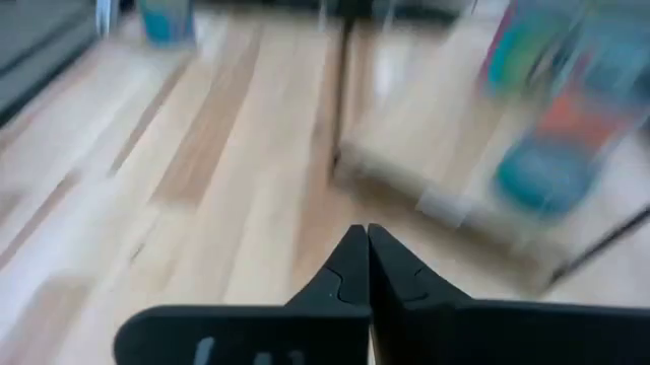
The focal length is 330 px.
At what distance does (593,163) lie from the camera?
0.819ft

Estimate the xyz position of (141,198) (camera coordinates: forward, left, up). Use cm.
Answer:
(30.5, 17.5, -1.2)

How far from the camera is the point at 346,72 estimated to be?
1.528 feet

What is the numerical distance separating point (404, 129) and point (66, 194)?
32.5cm

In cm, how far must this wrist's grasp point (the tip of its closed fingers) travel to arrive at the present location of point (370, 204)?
21.2

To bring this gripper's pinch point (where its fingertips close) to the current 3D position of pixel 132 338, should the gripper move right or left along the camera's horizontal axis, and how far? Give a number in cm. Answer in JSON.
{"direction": "left", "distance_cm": 3.2}

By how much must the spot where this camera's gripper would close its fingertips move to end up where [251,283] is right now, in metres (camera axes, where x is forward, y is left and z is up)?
(0.147, 0.071, -0.058)

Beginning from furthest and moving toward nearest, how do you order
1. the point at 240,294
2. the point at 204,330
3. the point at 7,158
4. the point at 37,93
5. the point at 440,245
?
1. the point at 37,93
2. the point at 7,158
3. the point at 440,245
4. the point at 240,294
5. the point at 204,330

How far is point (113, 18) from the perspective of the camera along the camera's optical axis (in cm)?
50.6

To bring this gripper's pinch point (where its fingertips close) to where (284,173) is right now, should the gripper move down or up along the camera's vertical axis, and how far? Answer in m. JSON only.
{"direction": "up", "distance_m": 0.030}

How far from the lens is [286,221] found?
0.299m

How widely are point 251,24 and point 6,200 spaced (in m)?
0.409

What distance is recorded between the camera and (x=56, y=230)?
27.6 cm

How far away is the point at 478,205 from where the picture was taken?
264mm

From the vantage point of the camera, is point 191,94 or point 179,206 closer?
point 179,206

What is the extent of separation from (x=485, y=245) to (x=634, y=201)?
7.32 inches

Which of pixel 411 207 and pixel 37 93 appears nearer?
pixel 411 207

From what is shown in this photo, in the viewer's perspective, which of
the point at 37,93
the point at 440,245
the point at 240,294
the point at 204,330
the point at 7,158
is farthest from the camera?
the point at 37,93

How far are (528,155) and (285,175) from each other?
21.7cm

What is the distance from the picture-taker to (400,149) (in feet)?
0.991

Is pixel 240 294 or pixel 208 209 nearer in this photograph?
pixel 240 294

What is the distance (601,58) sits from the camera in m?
0.298

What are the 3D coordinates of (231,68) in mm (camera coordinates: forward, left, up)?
(457, 137, 163)

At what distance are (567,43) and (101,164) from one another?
476 mm

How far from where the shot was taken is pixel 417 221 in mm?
308

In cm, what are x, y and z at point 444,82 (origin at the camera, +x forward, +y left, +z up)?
(38.1, -13.4, 11.9)

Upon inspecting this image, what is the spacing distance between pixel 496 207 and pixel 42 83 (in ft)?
1.755
